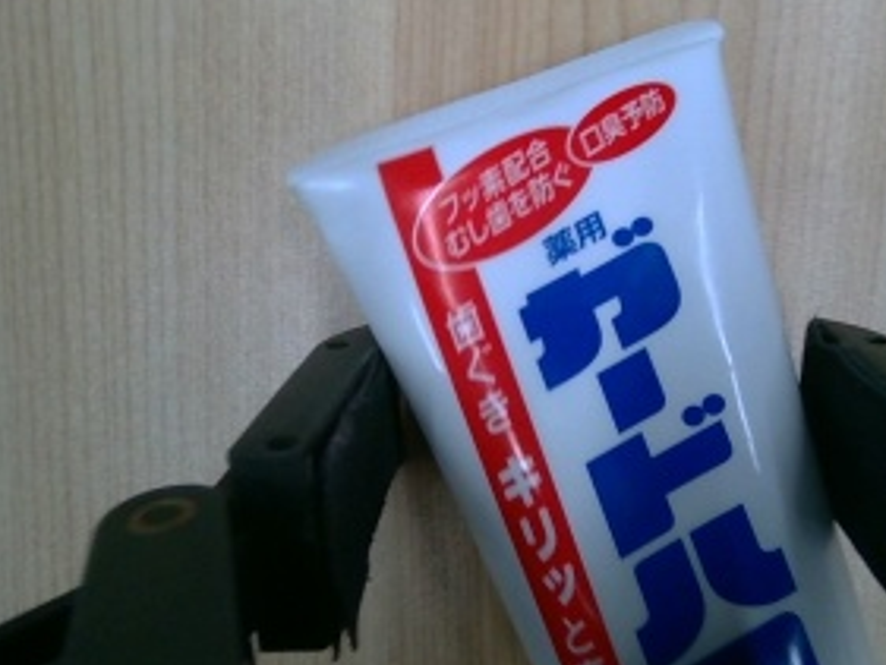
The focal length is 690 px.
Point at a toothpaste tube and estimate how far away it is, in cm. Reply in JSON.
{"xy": [534, 215], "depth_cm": 8.4}
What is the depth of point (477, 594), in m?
0.112
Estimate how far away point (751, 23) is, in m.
0.104
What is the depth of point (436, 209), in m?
0.081
